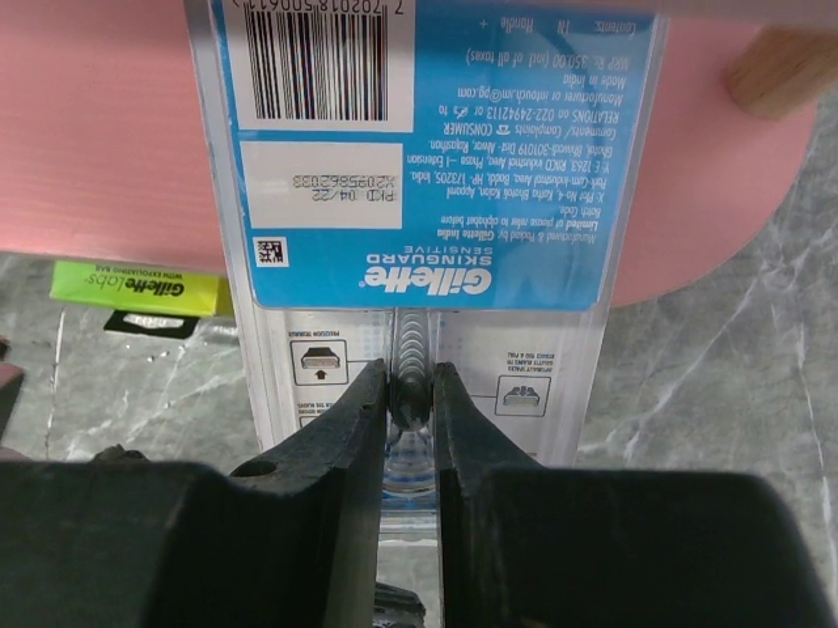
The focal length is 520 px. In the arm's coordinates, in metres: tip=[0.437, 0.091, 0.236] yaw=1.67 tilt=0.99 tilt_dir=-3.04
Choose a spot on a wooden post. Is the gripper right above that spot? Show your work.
Wooden post: at (787, 66)
Going straight down, the gripper lands at: (410, 375)
Gap right in the image ≈ 0.116 m
Gap up in the image ≈ 0.095 m
Image right, in the arm's axes = (cos(yaw), sin(yaw)) = (cos(1.67), sin(1.67)) = (-0.099, 0.995)
Image up, in the arm's axes = (-sin(yaw), cos(yaw)) = (-0.995, -0.099)
Move = gap right × image right + gap up × image up = 0.116 × (-0.099, 0.995) + 0.095 × (-0.995, -0.099) = (-0.106, 0.106) m
New position = tip + move = (0.437, 0.091) + (-0.106, 0.106) = (0.331, 0.197) m
Length of the move = √((-0.106)² + 0.106²) = 0.150 m
Lined up (within 0.02 m)? 0.150 ≥ 0.02, so no
